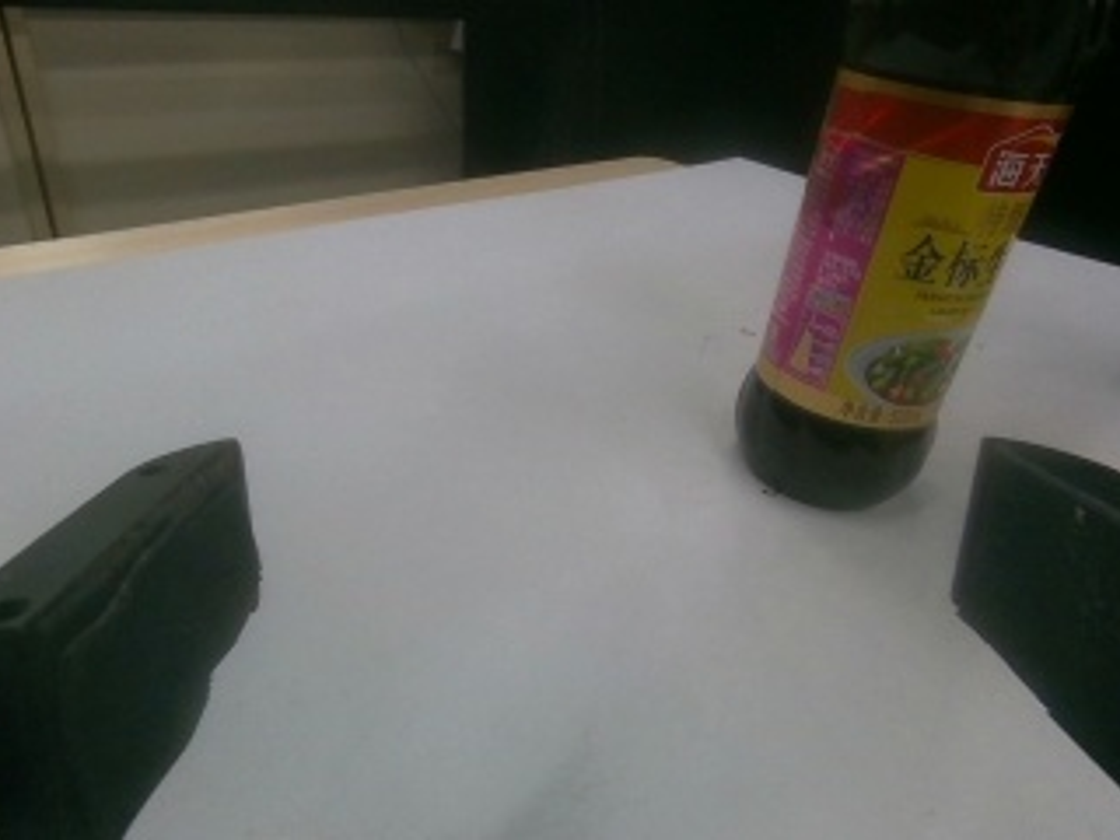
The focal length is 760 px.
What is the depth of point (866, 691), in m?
0.19
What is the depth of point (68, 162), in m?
1.32
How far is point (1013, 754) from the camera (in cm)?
18.2
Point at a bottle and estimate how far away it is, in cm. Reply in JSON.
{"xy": [887, 278], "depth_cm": 21.8}
